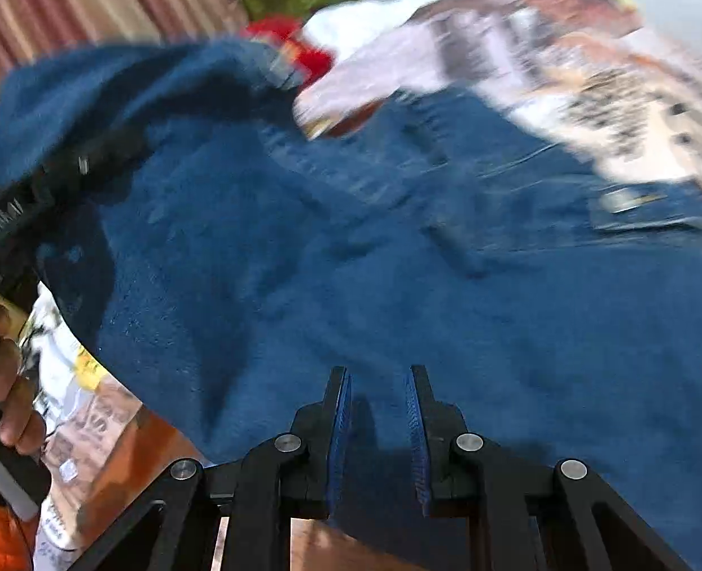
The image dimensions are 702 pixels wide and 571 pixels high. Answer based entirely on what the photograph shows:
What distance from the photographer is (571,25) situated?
1.054 ft

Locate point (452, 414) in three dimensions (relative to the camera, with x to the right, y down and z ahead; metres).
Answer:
(0.028, 0.036, 0.089)

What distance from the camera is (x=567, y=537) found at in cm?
4.5

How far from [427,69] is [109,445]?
62.1 cm

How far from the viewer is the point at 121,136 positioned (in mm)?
130

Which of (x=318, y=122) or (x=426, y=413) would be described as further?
(x=318, y=122)

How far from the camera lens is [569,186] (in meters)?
0.16

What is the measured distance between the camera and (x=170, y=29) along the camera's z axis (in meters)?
1.14

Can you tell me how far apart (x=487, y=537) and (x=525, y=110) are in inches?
12.20

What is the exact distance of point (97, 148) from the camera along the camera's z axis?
0.12 meters

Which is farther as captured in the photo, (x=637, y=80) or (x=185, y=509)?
(x=637, y=80)

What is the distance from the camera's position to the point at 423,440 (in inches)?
3.17

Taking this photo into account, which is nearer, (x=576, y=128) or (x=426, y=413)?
(x=426, y=413)

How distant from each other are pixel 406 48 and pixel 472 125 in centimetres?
30.8

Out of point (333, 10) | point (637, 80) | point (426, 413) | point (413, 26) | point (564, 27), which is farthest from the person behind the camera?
point (333, 10)

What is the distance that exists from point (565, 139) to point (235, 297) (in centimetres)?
25.7

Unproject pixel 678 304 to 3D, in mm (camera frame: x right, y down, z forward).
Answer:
(150, 9, 107)

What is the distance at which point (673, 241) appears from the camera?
122mm

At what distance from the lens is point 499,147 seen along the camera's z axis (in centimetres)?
19.9

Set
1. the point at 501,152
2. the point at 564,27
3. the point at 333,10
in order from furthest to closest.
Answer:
the point at 333,10 → the point at 564,27 → the point at 501,152

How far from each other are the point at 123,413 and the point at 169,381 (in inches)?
11.78

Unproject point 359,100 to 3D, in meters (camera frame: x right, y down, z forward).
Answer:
(0.007, -0.223, 0.377)

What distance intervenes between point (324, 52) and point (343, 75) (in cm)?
12.1
